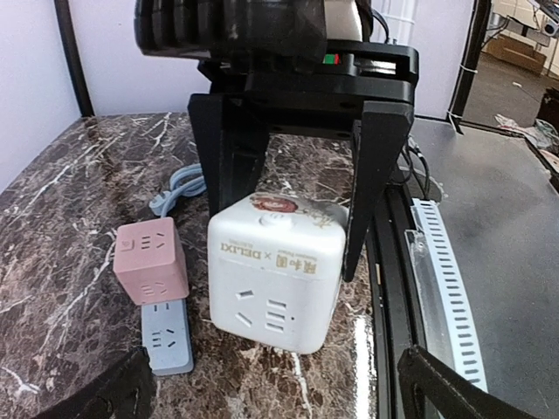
<question>If this image were projected onto a see-through screen, is the long white power strip at pixel 166,335 on the right or left for viewers on the projector's side?</question>
<answer>left</answer>
<question>Suppose the photo fades out column by column, beginning on the right. Is the pink cube at pixel 150,264 gone before the middle of the picture?</question>
<answer>no</answer>
<question>Assuming grippers parked at each side edge of the image and the closer one picks things up, will the right gripper pick up the pink cube at pixel 150,264?</question>
<answer>no</answer>
<question>After flipping this image so left swaps with right, is the long white power strip at pixel 166,335 on the right or left?</question>
<answer>right</answer>
